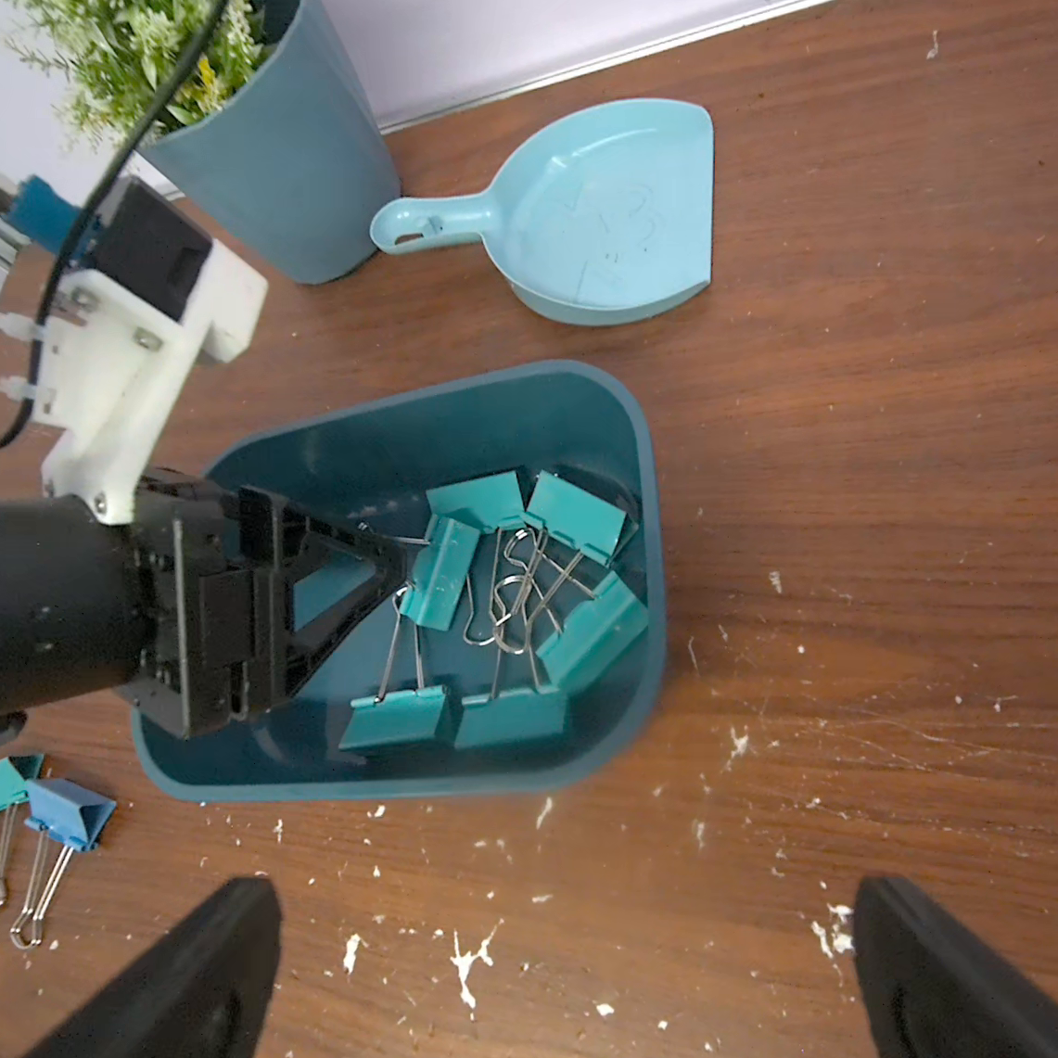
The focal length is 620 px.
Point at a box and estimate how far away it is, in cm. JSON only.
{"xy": [650, 538], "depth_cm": 23.0}
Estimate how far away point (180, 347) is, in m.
0.189
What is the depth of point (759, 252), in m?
0.341
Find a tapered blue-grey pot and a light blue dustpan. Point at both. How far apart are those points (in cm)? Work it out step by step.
Tapered blue-grey pot: pixel (286, 164), depth: about 36.2 cm
Light blue dustpan: pixel (593, 221), depth: about 38.0 cm
Gap in the image plane: about 18.2 cm
Depth gap = 38.0 - 36.2 = 1.8 cm
Total distance = sqrt(gap in the image plane^2 + depth gap^2) = sqrt(18.2^2 + 1.8^2) = 18.3 cm
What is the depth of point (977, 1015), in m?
0.066
